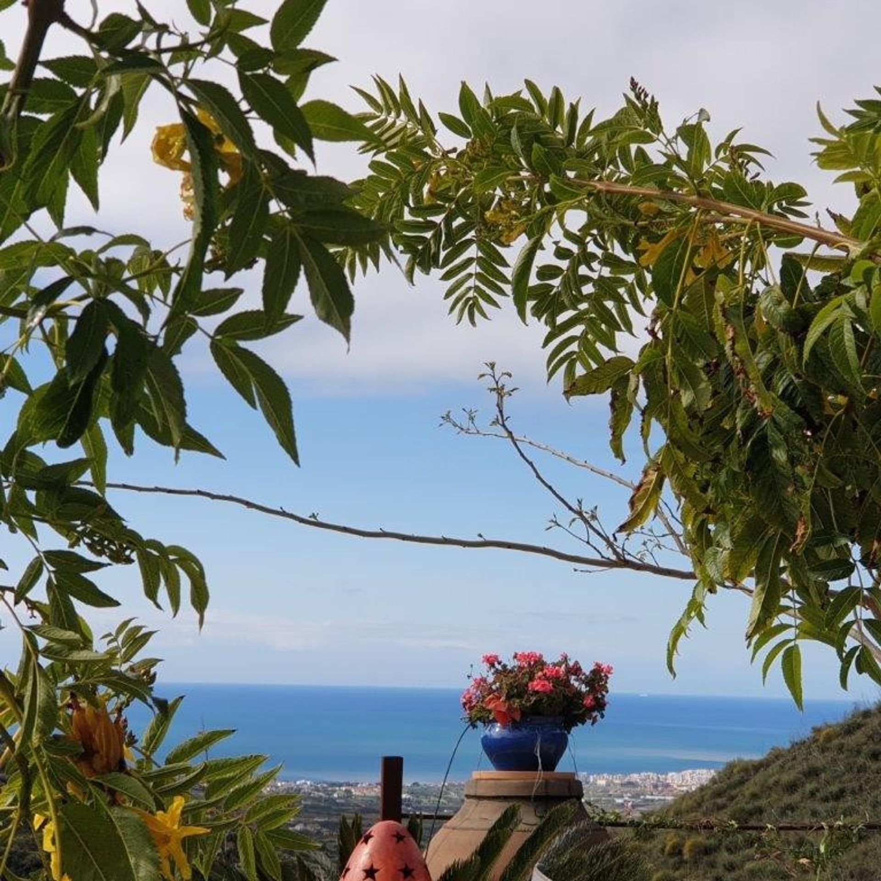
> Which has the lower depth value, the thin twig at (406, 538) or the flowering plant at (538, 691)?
thin twig
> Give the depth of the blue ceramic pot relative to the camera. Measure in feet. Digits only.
15.3
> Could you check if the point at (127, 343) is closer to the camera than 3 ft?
No.
